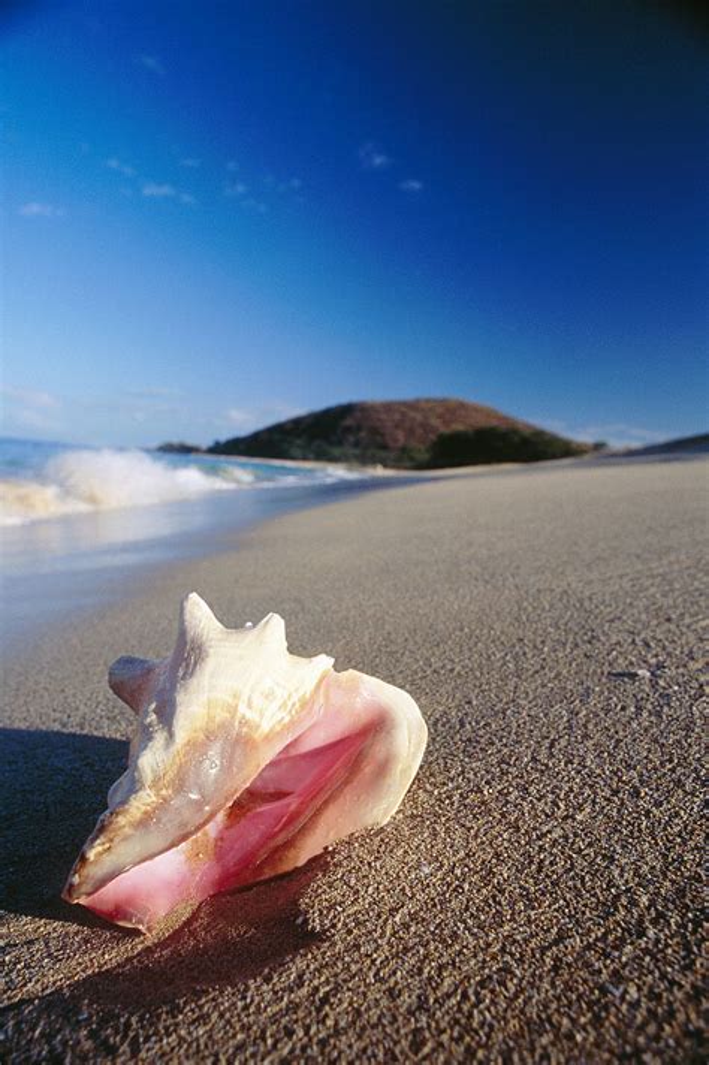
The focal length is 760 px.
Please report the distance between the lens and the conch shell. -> The conch shell sits about 36 centimeters away.
